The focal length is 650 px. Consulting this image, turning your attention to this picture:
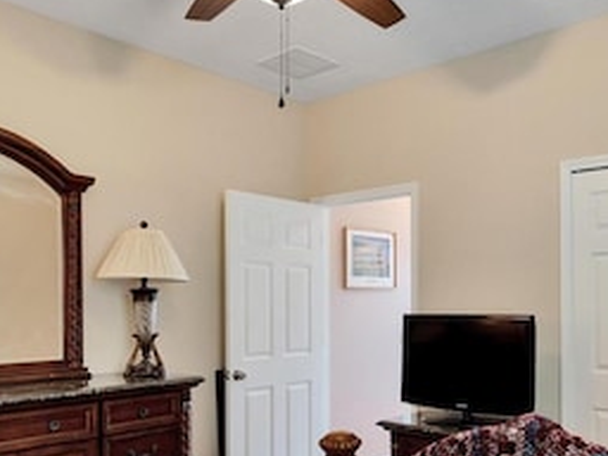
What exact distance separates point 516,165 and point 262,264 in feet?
5.56

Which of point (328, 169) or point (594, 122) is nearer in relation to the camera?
point (594, 122)

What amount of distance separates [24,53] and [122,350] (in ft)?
5.16

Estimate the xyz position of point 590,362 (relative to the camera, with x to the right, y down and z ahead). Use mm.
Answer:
(1470, 687, 3083)

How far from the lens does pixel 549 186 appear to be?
11.1 feet

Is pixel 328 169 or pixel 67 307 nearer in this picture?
pixel 67 307

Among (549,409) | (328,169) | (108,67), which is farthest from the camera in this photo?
(328,169)

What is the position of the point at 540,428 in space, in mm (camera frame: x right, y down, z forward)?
(666, 565, 1687)

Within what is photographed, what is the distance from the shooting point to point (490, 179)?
368cm

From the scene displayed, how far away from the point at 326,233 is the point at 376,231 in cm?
83

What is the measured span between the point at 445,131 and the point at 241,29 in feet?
4.22

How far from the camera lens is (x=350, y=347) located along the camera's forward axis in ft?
16.4

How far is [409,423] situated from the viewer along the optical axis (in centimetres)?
340

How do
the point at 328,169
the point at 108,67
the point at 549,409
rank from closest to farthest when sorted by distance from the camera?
the point at 549,409 → the point at 108,67 → the point at 328,169

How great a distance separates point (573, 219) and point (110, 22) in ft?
8.54

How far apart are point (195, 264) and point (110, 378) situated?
898 mm

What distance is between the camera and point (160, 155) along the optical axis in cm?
403

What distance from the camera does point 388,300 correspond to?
538 cm

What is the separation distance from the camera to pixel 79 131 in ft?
12.2

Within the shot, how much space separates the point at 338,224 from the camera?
5.07 meters

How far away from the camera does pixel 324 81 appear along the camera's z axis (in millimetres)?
4383

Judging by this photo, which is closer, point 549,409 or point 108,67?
point 549,409

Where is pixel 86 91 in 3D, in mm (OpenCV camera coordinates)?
(-1117, -688, 3771)
